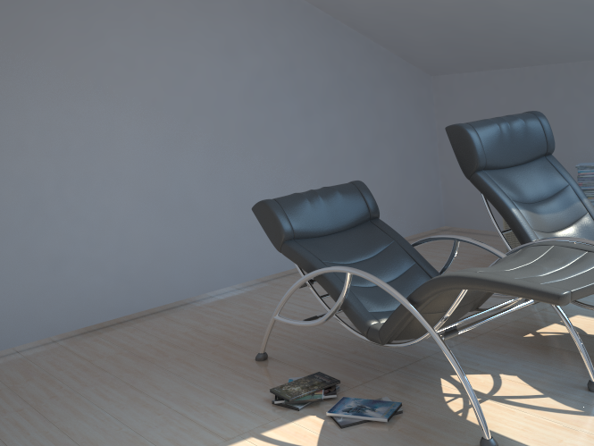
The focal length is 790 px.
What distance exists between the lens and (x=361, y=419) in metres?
3.70

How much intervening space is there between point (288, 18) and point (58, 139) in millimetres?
2179

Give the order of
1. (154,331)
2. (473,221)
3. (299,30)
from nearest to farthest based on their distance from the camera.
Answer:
(154,331) < (299,30) < (473,221)

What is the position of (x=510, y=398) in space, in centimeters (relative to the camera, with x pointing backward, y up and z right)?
(-376, -83, 101)

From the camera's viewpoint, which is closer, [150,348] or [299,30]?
[150,348]

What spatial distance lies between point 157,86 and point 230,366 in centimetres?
228

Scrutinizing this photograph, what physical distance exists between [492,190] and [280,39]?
109 inches

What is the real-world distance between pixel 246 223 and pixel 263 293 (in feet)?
1.96

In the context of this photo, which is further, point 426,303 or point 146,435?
point 146,435

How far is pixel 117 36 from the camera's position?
18.5 feet

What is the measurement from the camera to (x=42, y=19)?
5.32 m

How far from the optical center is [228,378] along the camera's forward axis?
4461 millimetres

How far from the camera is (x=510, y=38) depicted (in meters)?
6.11

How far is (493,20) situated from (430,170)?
1.98 m

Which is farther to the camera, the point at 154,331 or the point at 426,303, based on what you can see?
the point at 154,331

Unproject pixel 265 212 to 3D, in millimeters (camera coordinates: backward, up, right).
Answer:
(-4394, 60, -173)

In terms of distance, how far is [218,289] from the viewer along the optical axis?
6285mm

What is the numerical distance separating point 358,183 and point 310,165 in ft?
6.52

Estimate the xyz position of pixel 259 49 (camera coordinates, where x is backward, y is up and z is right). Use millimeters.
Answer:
(-6329, 1395, -302)

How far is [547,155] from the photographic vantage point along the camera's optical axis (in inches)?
188

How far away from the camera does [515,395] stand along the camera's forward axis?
3787mm

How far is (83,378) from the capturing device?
4741 millimetres

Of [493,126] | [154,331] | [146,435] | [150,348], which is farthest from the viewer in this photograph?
[154,331]
